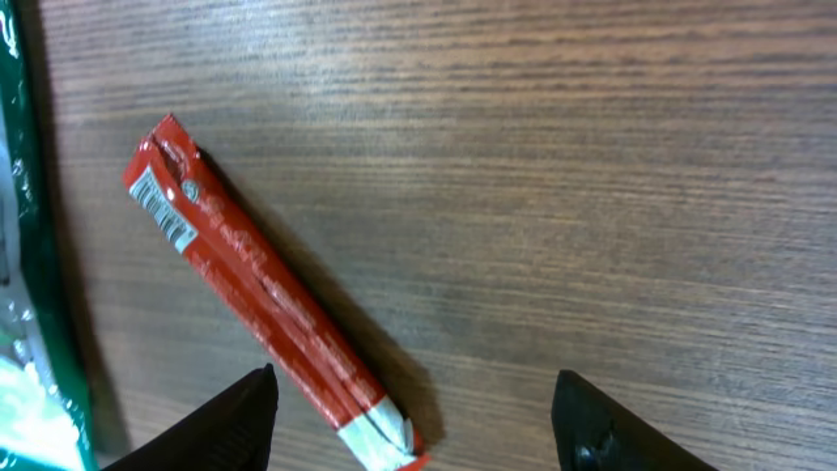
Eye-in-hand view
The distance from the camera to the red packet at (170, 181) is 0.144 m.
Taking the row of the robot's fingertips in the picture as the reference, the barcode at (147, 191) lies above it.
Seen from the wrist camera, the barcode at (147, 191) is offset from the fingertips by 0.095 m left.
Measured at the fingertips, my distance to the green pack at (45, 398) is 0.201 m.
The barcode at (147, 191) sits 0.148 m from the camera.
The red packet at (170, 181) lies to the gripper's left.
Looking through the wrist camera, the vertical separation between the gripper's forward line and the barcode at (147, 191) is 0.023 m up.
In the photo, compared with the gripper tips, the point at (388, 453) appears lower.
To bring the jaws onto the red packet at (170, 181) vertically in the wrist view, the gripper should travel 0.028 m up.
